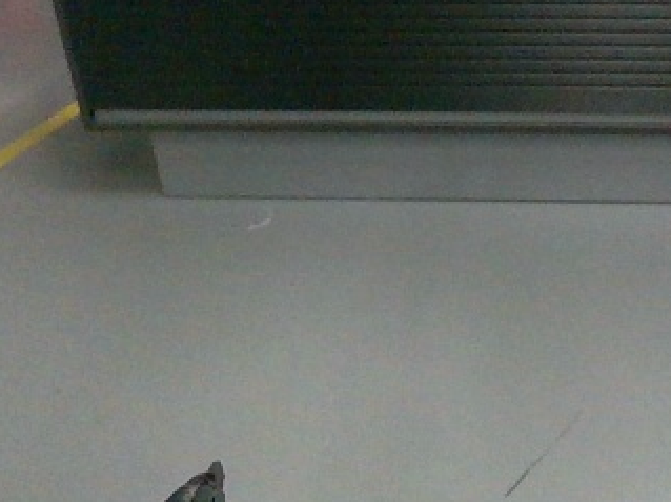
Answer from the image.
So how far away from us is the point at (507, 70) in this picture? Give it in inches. That's 54 inches.
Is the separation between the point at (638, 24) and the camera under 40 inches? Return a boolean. false
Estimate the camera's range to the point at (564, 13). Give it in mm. 1311 millimetres.
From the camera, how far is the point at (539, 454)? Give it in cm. 93 centimetres, roughly.
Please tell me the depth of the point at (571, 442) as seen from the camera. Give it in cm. It's roughly 94 centimetres from the lens.
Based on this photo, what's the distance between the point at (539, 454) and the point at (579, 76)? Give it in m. It comes to 0.68 metres.
